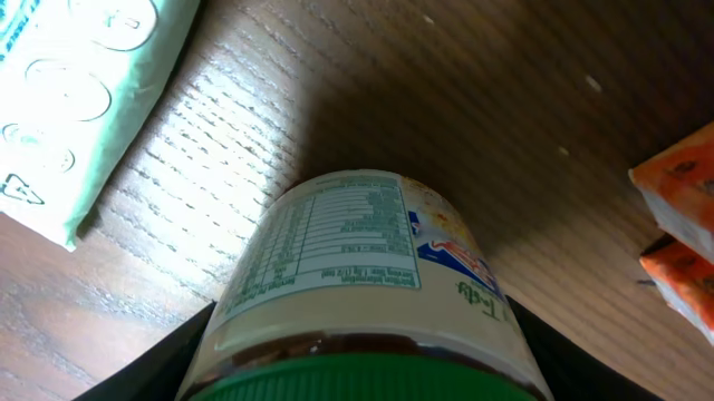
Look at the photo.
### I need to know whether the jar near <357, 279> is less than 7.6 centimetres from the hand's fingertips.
Yes.

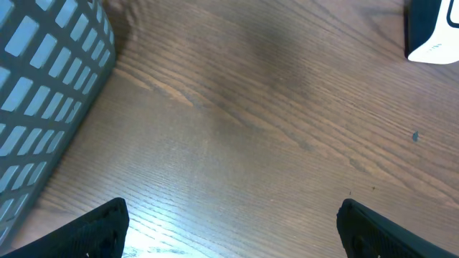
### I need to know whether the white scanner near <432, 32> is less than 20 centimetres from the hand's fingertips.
No.

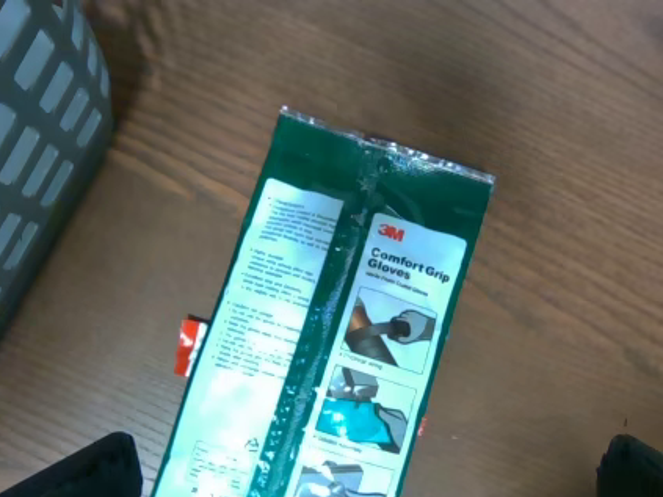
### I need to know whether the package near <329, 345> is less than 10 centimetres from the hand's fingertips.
No.

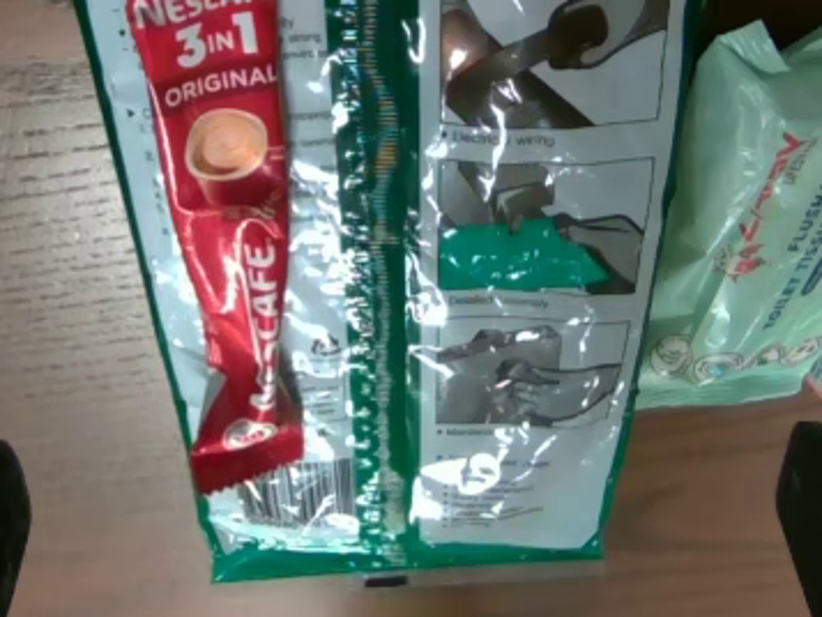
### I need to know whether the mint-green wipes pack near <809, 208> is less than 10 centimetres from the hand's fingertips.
No.

